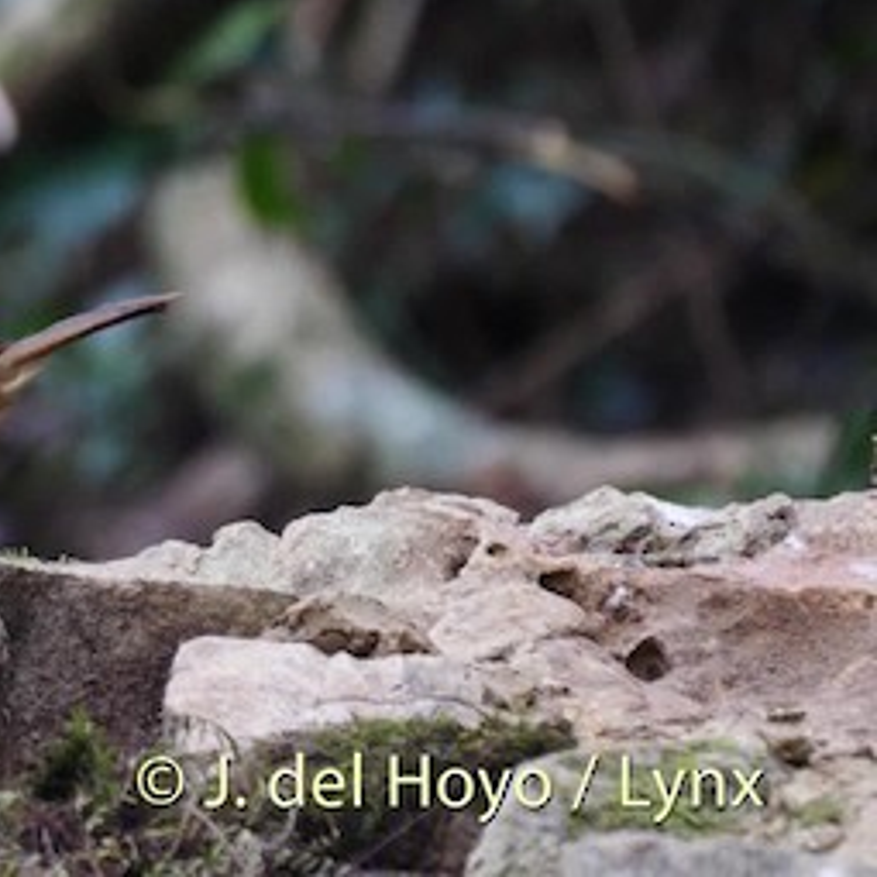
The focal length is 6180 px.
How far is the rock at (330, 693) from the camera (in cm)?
482.0
